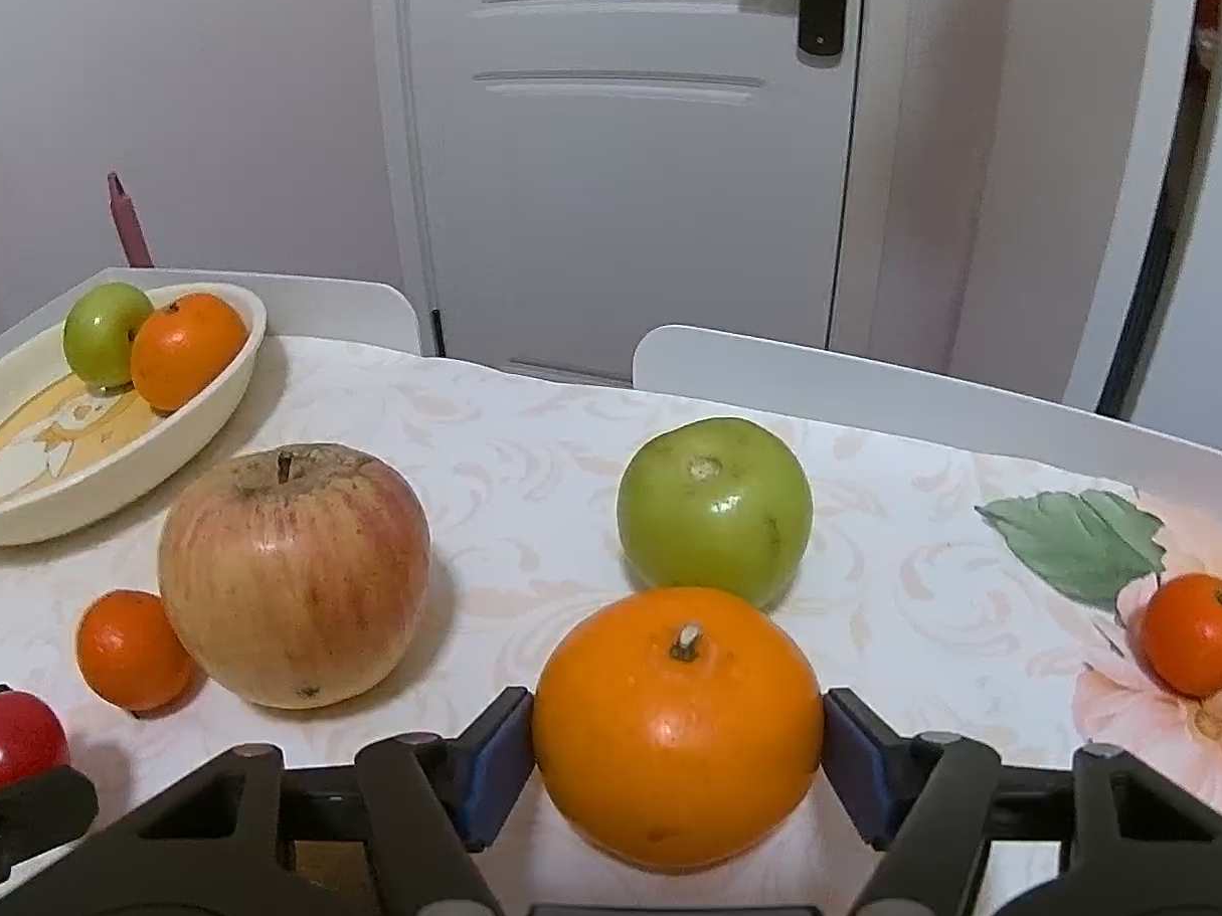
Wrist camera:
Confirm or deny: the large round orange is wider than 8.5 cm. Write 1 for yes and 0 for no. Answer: 0
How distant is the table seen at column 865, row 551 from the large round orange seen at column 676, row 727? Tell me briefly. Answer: About 13.2 cm.
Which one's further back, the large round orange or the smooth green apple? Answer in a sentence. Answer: That's the smooth green apple.
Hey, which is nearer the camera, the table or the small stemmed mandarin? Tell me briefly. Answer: the small stemmed mandarin
